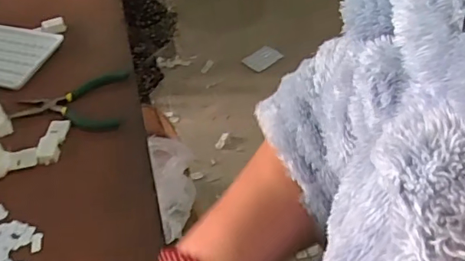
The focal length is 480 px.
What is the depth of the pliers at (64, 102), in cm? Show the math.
Edge pixels: (11, 116), (130, 77)
Physical size across the line of sight: about 13.6 cm
Size in pixels = sqrt((130 - 11)^2 + (116 - 77)^2) = 125 px
Distance from the camera = focal length * physical size / size in pixels = 480 * 13.6 / 125 = 52.2 cm
